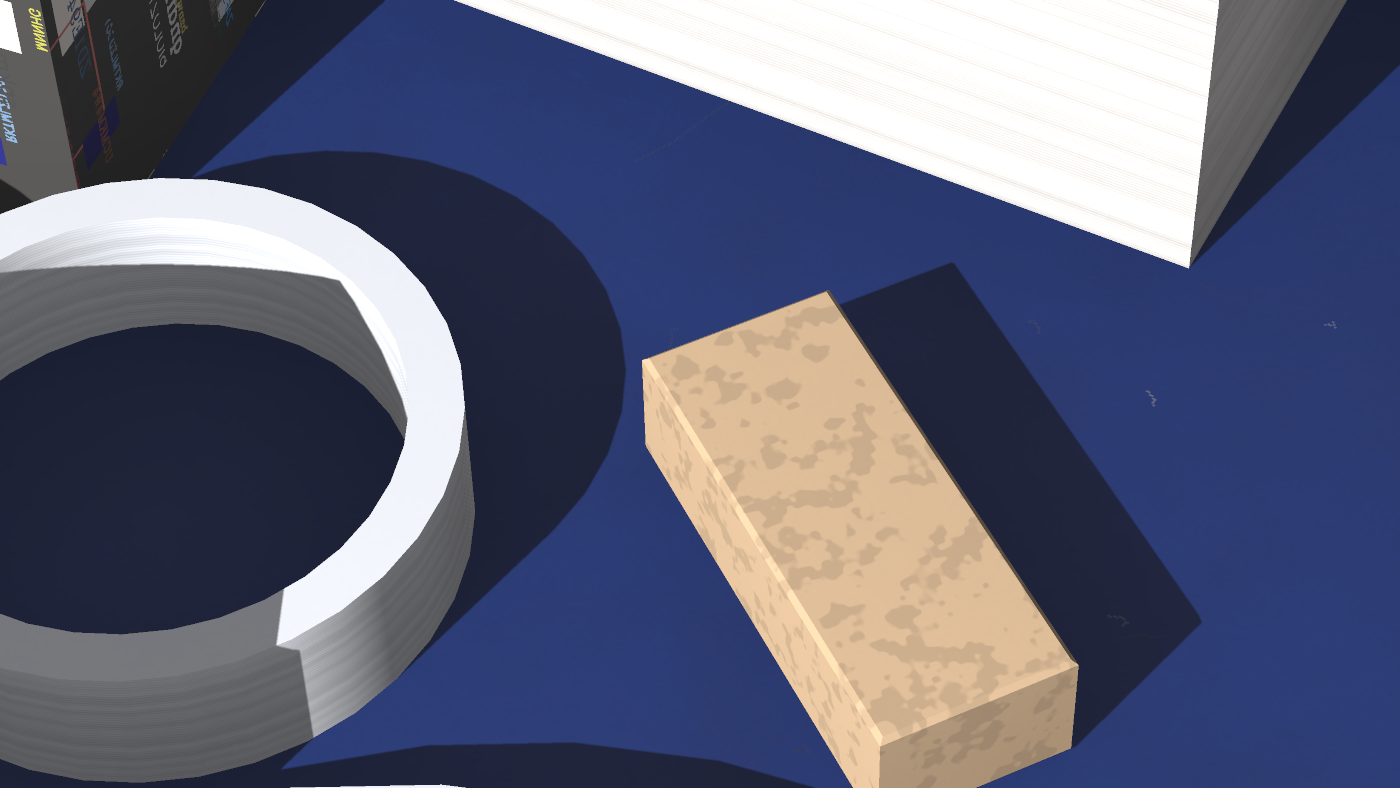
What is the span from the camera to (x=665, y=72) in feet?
2.12

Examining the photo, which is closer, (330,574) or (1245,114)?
(330,574)

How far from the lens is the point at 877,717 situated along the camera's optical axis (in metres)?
0.54

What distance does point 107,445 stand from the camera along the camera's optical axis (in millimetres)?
602

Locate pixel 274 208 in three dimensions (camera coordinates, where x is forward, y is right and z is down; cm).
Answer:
(59.9, -6.3, -2.7)

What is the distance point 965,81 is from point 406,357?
0.322ft

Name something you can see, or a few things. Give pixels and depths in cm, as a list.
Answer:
- box (857,553): 56.0 cm

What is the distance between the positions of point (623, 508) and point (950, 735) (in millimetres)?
71

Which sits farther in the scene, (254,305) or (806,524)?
(254,305)

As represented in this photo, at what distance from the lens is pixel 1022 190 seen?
626mm

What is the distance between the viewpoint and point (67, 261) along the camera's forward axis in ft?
1.97

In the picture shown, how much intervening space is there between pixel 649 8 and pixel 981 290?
2.77 inches

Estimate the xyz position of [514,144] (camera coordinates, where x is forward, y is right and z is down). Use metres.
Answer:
(0.639, -0.029, -0.039)

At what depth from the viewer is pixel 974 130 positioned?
62.1cm

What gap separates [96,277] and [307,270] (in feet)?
0.11

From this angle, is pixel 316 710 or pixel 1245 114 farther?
pixel 1245 114

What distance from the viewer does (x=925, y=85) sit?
2.031 feet

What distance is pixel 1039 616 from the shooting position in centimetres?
55.2
